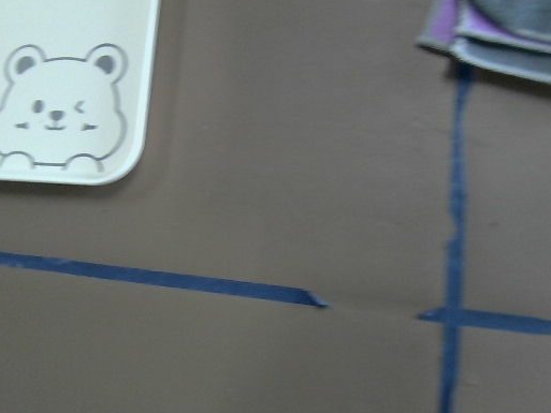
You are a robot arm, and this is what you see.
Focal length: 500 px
How far into the scene is the point at (417, 348), counting from the camera?
a: 29.6 cm
b: 52.1 cm
a

dist the point at (339, 224) to the point at (321, 124)?
a: 9.6 cm
b: 4.9 cm
c: 13.5 cm
d: 6.8 cm
d

does the point at (110, 283) exceed 80 cm in distance from the camera
a: No
b: Yes
a

Give the depth of the point at (549, 88) relative to the camera.
a: 31.0 cm
b: 15.2 cm
a

Find the depth of the point at (536, 6).
a: 30.3 cm
b: 42.5 cm
a

camera to the point at (339, 224) distance pls
a: 55.4 cm
b: 31.7 cm
b

